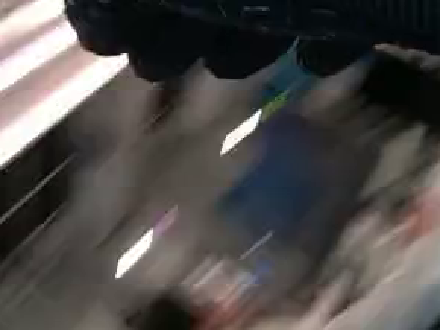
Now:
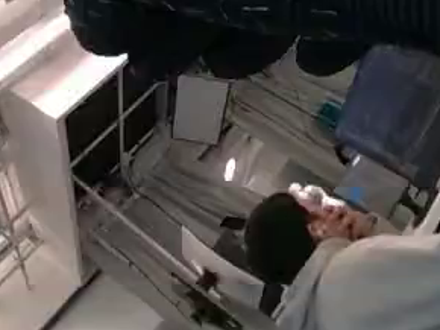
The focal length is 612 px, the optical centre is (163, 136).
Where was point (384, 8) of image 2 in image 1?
on the gripper
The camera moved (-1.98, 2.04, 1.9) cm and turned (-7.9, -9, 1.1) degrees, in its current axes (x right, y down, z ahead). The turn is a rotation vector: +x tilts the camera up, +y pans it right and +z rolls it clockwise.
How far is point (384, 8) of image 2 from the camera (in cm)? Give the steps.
In image 1: it moves with the camera, so can't triangulate
Estimated depth ≈ 6.3 cm
